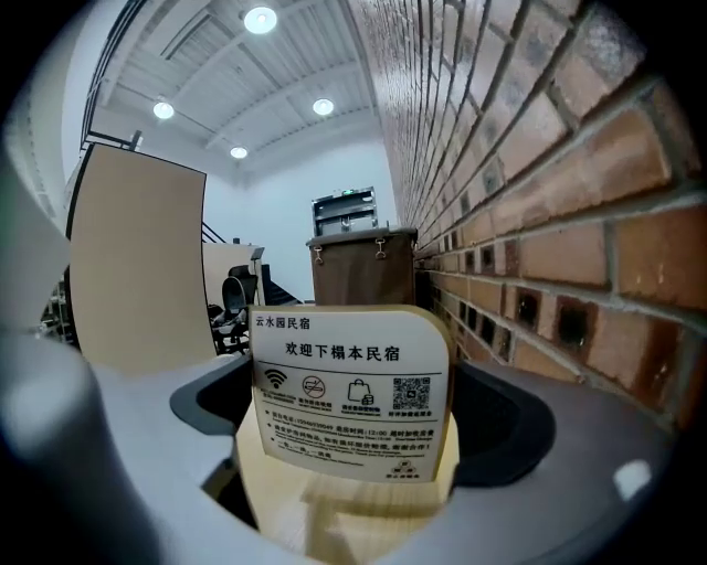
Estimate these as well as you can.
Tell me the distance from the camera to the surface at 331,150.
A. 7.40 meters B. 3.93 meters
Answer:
B. 3.93 meters
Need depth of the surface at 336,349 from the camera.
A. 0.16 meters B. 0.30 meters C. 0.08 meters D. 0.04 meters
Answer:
C. 0.08 meters
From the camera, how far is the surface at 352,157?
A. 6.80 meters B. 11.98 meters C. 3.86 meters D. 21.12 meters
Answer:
C. 3.86 meters
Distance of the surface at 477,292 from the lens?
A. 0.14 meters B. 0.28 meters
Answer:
B. 0.28 meters
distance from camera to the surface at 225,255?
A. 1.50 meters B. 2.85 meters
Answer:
B. 2.85 meters
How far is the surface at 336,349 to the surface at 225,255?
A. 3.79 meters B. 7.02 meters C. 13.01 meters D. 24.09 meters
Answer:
A. 3.79 meters
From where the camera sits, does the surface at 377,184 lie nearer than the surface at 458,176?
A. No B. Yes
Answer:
A. No
